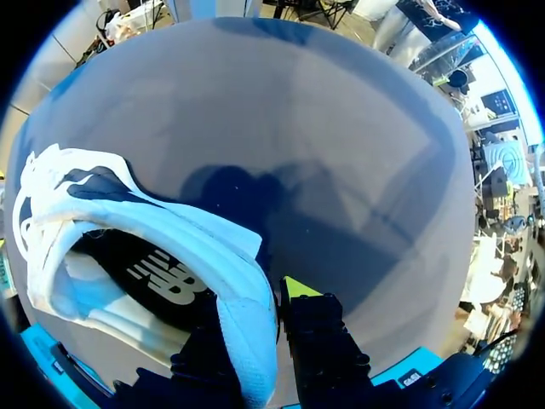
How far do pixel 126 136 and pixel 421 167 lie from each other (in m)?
0.393

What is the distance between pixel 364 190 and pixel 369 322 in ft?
0.586

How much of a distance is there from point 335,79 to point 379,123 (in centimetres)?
8.0

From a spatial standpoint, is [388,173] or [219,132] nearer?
[219,132]

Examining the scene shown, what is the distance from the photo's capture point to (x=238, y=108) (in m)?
0.156

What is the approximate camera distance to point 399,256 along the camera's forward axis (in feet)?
0.621

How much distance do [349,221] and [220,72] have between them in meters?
0.214

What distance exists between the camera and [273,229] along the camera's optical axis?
0.162m

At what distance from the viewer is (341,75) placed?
17.6 centimetres

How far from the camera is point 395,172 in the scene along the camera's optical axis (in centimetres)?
18.7

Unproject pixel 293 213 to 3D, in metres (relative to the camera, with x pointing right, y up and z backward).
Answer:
(0.020, -0.004, -0.165)

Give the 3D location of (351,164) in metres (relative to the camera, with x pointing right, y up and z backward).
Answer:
(0.086, 0.048, -0.175)

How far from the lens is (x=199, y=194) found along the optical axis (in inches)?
5.94

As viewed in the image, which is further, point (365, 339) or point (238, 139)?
point (365, 339)

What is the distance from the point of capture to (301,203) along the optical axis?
16.6 cm

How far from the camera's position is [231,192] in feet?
0.510

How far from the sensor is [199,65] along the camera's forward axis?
0.483ft

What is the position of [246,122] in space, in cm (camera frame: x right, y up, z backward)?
(-2.3, 8.2, -15.7)

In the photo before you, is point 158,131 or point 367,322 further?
point 367,322

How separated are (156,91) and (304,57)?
0.185 meters
